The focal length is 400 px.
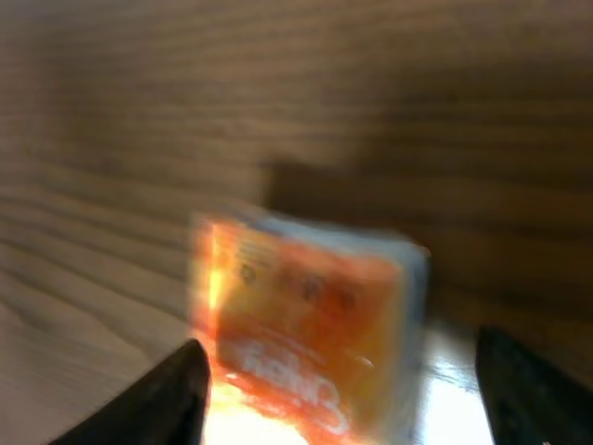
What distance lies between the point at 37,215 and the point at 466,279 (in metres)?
0.192

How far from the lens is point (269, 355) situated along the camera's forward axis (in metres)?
0.094

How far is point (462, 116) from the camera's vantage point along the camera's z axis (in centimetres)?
9.5

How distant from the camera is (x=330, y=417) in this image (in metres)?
0.087

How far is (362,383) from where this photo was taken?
0.082 meters

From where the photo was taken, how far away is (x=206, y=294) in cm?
10.5

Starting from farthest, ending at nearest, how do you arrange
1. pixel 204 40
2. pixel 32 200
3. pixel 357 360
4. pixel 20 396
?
pixel 20 396 → pixel 32 200 → pixel 204 40 → pixel 357 360

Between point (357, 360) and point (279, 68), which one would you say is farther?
point (279, 68)

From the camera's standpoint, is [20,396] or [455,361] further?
[20,396]

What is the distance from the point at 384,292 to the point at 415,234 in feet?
0.102

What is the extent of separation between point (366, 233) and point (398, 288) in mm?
35

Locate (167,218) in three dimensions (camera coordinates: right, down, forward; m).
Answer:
(-0.047, -0.002, 0.152)

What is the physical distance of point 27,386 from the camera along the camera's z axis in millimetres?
215

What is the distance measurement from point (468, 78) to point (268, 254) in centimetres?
6.4

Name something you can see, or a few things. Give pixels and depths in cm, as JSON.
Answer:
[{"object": "packet", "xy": [311, 323], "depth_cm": 8.7}]

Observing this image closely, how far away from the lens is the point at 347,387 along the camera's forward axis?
0.083 metres

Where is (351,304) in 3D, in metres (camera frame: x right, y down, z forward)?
(0.011, 0.017, 0.081)

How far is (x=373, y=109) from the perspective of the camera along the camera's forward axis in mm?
107
